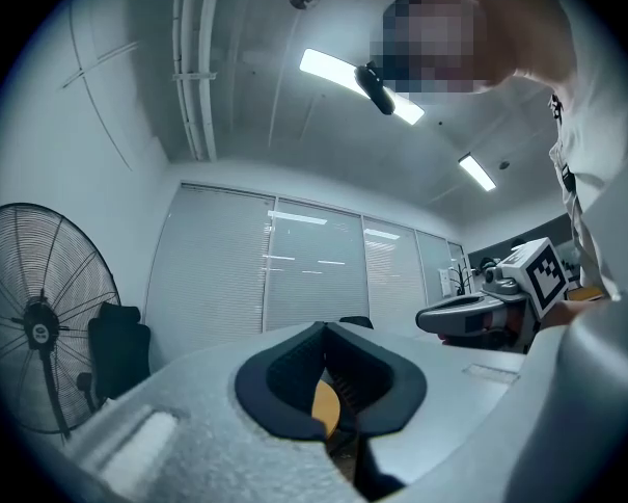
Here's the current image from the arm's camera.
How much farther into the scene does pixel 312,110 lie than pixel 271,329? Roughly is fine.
Pixel 312,110 sits 0.3 metres further back.
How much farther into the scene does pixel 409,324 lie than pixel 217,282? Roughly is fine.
Pixel 409,324 sits 0.5 metres further back.
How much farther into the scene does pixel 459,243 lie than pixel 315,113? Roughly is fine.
Pixel 459,243 sits 1.2 metres further back.
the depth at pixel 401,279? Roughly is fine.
That's 2.0 metres.
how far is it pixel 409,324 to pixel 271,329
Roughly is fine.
Around 1.8 metres, point to point.
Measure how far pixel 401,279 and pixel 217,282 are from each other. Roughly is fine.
The distance is about 2.2 metres.
